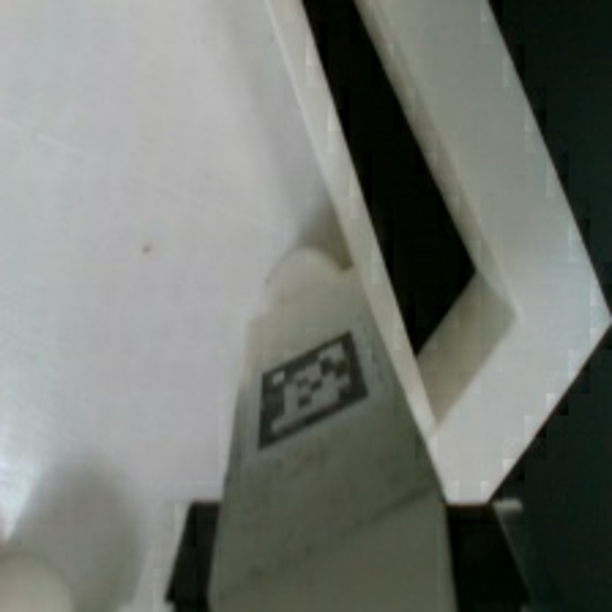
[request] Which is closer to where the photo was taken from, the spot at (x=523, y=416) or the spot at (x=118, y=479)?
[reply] the spot at (x=523, y=416)
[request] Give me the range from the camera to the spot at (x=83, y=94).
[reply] 13 centimetres
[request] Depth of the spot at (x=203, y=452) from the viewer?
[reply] 15 centimetres
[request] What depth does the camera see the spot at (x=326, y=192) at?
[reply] 14 centimetres
